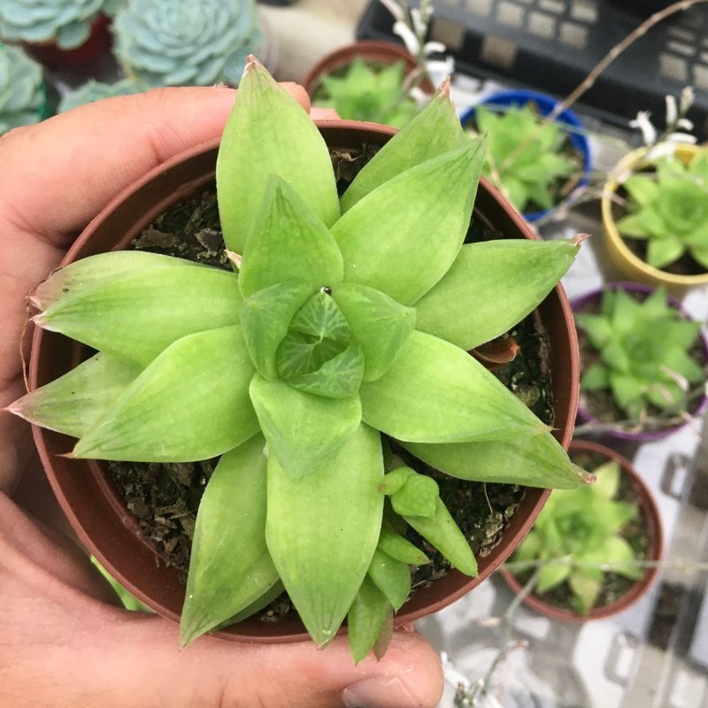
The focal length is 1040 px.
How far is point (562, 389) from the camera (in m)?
0.18
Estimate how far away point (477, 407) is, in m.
0.15
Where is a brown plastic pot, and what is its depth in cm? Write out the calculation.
Location: (92, 474)
Opposite edges: (39, 439), (574, 333)
Apparent size = sqrt((574 - 39)^2 + (439 - 333)^2) = 545 px
Real size ≈ 9.3 cm
Depth = focal length * real size / apparent size = 1040 * 9.3 / 545 = 17.7 cm
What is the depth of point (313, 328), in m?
0.15
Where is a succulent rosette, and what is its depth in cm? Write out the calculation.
Location: (311, 365)
Opposite edges: (232, 621), (444, 86)
Apparent size = sqrt((444 - 232)^2 + (621 - 86)^2) = 575 px
Real size ≈ 8.8 cm
Depth = focal length * real size / apparent size = 1040 * 8.8 / 575 = 15.9 cm
